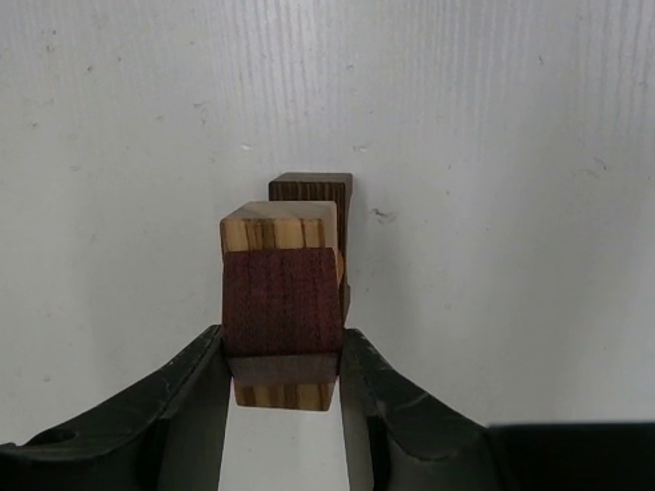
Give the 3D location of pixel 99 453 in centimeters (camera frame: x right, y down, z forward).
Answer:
(-2.7, 2.5, 5.9)

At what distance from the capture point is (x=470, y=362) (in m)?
0.236

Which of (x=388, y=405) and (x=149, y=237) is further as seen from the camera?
(x=149, y=237)

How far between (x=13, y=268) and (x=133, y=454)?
0.231 m

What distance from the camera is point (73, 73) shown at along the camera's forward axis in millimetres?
226

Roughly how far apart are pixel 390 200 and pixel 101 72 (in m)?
0.136

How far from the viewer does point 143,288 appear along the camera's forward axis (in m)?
0.248

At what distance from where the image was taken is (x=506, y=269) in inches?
8.81

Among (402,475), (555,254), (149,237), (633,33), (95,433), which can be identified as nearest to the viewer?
(402,475)

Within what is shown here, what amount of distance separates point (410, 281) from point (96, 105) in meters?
0.158

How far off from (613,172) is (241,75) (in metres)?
0.152

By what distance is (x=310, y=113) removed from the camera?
8.57 inches

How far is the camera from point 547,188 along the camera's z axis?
0.214 m

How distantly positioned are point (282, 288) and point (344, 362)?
25 millimetres

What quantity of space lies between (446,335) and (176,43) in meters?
0.171

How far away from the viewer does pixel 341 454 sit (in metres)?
0.258

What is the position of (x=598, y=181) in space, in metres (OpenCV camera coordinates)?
(0.106, -0.025, 0.210)

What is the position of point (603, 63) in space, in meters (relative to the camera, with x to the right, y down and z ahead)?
(0.102, -0.067, 0.200)

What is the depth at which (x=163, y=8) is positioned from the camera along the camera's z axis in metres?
0.214

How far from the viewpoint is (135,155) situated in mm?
231

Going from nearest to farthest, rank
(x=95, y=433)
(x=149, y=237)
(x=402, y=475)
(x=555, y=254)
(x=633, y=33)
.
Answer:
(x=402, y=475), (x=95, y=433), (x=633, y=33), (x=555, y=254), (x=149, y=237)

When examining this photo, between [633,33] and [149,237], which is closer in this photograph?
[633,33]

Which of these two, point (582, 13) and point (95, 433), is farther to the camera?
point (582, 13)
